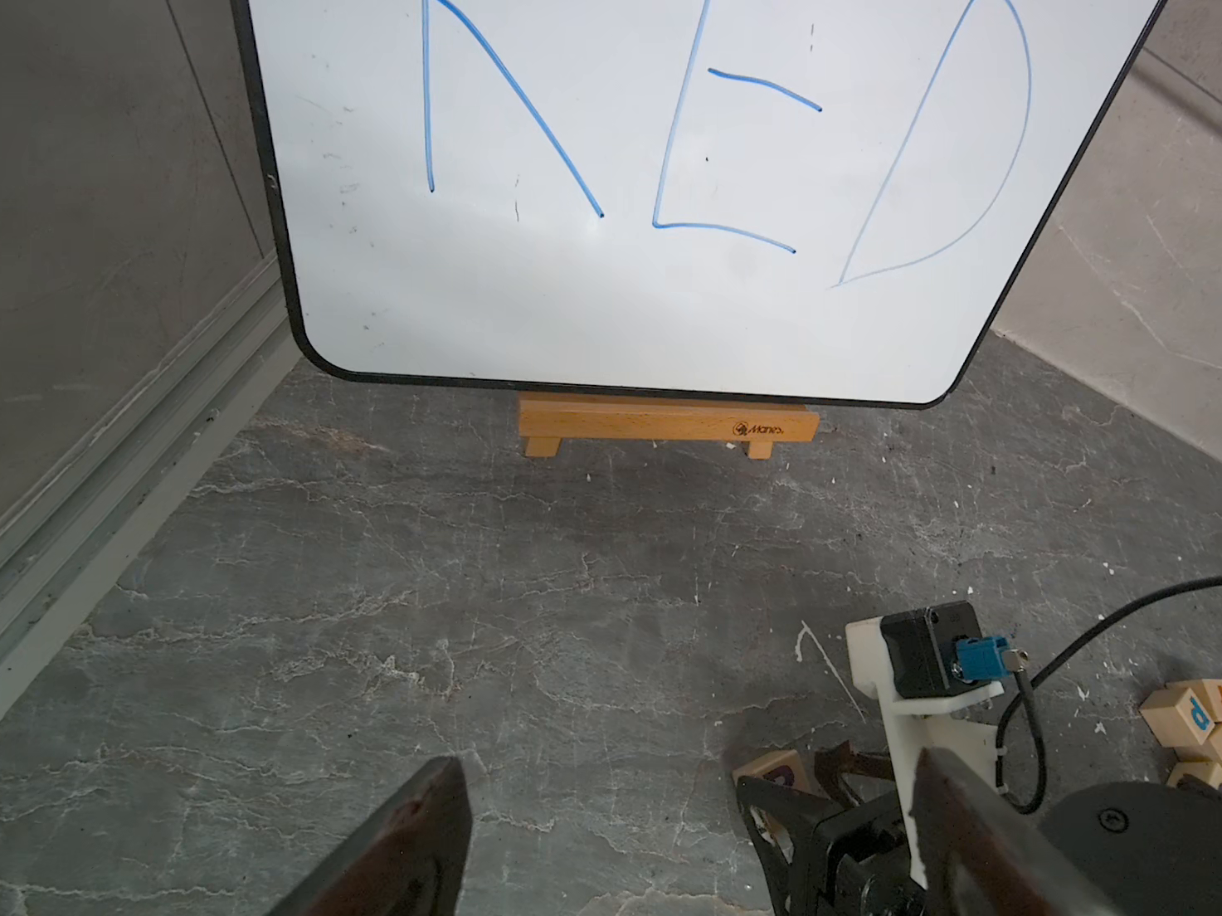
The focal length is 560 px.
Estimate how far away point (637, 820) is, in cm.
29.0
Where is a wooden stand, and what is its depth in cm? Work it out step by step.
Location: (664, 421)
Edge pixels: (517, 425), (817, 429)
Apparent size = sqrt((817 - 517)^2 + (429 - 425)^2) = 300 px
True size ≈ 18.9 cm
Depth = focal length * true size / apparent size = 560 * 18.9 / 300 = 35.3 cm
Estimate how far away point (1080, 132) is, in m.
0.317
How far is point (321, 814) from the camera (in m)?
0.249
